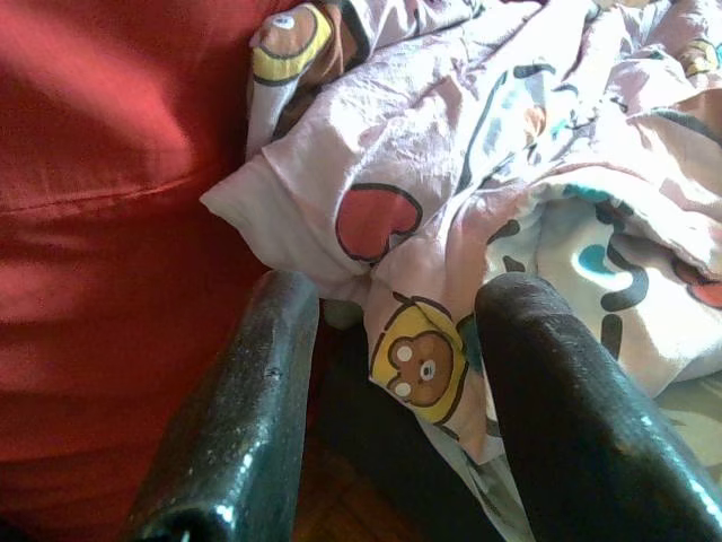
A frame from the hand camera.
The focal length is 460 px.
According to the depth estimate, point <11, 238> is 23.6 cm from the camera.
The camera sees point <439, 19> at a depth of 32.9 cm.
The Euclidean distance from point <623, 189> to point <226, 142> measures 24.4 cm.
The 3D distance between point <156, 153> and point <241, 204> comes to 5.8 cm.
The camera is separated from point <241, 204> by 28.8 cm.
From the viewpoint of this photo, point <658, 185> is 29.1 cm away.
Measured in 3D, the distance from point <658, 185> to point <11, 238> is 38.1 cm.
